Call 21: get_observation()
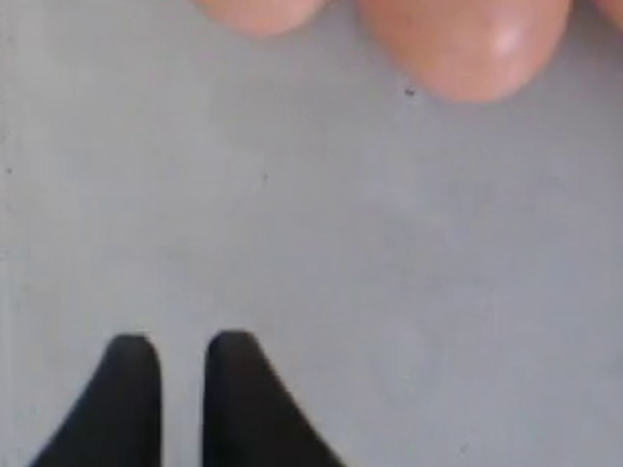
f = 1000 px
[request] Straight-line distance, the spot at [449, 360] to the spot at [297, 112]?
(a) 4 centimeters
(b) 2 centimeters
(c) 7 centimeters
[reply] (c)
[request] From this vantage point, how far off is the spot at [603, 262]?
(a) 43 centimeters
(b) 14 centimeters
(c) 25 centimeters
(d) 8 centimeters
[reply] (c)
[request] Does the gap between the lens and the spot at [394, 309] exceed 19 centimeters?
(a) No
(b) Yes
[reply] (b)
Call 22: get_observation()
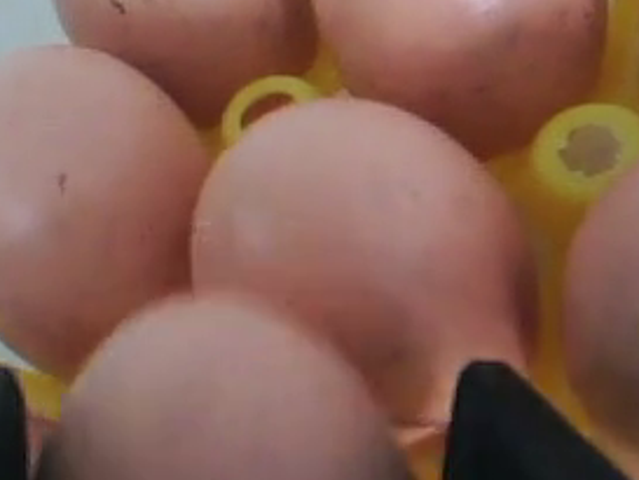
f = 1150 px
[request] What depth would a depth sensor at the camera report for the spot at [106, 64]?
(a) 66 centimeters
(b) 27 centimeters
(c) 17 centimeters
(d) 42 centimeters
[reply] (c)
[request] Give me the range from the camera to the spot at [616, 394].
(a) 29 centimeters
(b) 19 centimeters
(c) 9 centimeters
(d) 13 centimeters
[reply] (d)
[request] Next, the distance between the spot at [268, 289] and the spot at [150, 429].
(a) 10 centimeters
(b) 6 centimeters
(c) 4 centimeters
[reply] (c)
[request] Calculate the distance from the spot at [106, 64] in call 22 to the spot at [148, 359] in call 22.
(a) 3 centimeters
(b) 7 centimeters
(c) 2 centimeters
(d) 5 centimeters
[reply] (b)
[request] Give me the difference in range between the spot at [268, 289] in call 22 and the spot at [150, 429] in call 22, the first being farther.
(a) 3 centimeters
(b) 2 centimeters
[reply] (a)
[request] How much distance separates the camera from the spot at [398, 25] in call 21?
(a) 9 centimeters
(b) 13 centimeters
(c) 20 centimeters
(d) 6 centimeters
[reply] (c)
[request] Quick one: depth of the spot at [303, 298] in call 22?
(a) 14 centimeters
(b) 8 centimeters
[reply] (a)
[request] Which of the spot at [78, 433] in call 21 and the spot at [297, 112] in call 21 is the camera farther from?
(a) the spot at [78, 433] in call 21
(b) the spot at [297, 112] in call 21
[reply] (b)
